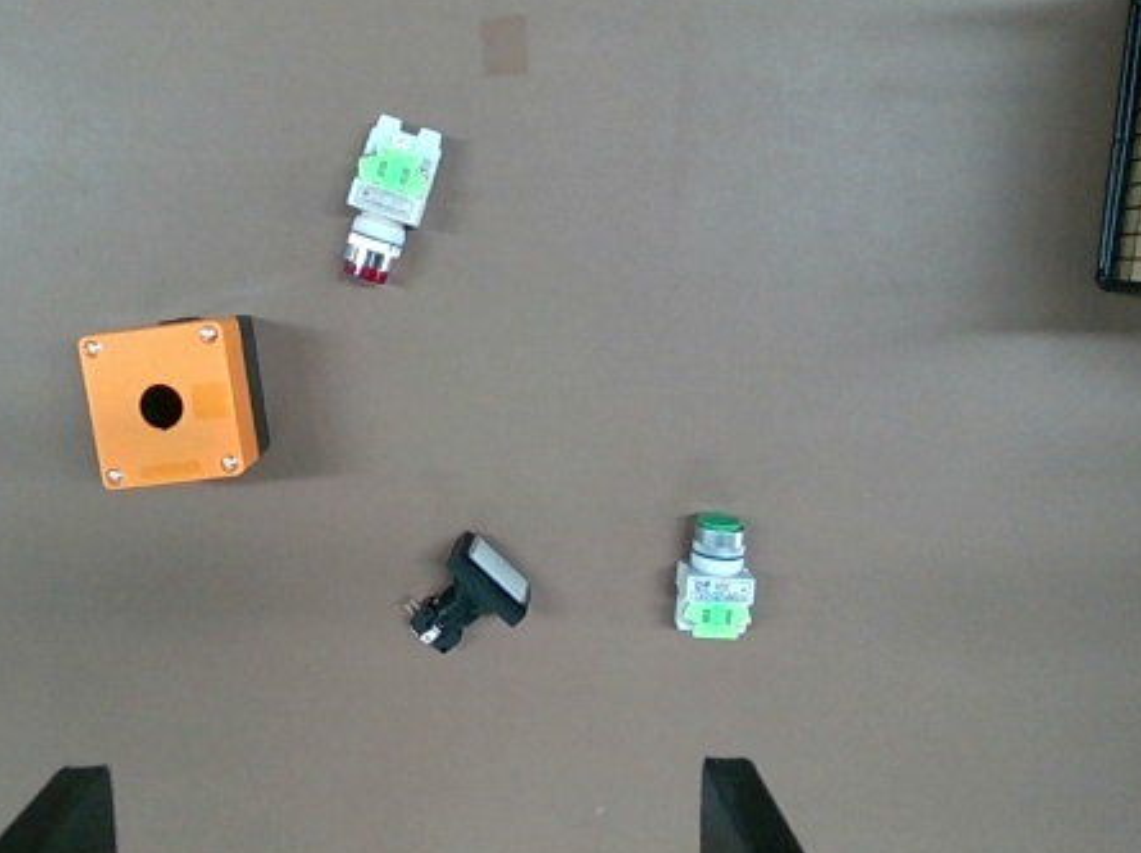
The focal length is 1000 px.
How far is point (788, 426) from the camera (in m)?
0.546
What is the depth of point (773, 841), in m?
0.122
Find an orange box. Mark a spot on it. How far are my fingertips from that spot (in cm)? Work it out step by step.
Where the fingertips would meet: pixel (414, 780), depth ≈ 16.4 cm
Orange box: pixel (175, 395), depth ≈ 49.7 cm
Ahead = object depth - fingertip depth = 49.7 - 16.4 = 33.3 cm
Right of the fingertips ≈ -14.1 cm
Down from the fingertips ≈ -6.7 cm
Total distance = sqrt(ahead^2 + right^2 + down^2) = sqrt(33.3^2 + (-14.1)^2 + (-6.7)^2) = 36.8 cm
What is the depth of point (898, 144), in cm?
52.2
